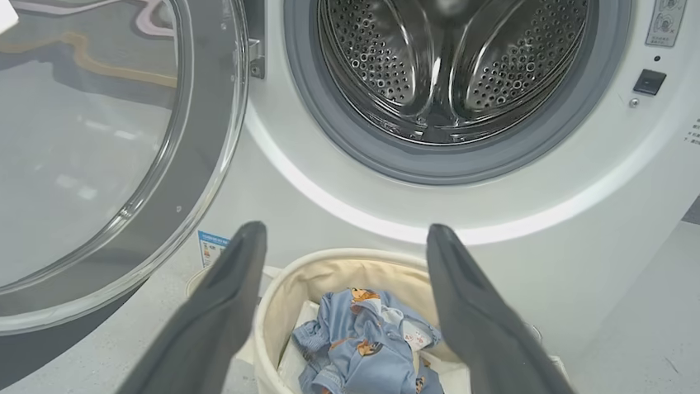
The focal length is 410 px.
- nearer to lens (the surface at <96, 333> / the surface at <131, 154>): the surface at <131, 154>
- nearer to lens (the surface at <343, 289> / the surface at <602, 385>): the surface at <343, 289>
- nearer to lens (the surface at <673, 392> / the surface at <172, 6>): the surface at <172, 6>
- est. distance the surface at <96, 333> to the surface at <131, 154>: 450 mm
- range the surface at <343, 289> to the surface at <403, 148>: 209 mm
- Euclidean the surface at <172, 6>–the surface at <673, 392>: 882 mm
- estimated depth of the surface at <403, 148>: 496 mm
